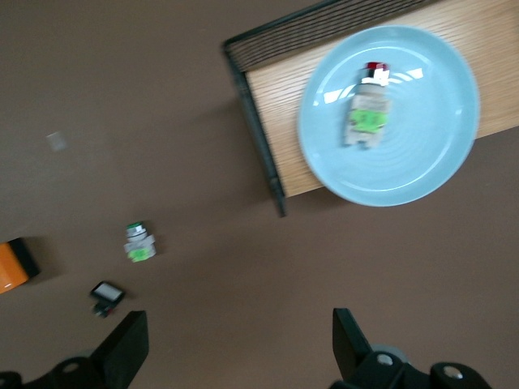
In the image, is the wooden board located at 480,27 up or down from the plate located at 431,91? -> up
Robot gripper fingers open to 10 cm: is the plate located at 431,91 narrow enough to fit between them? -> no
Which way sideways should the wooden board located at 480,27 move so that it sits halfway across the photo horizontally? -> left
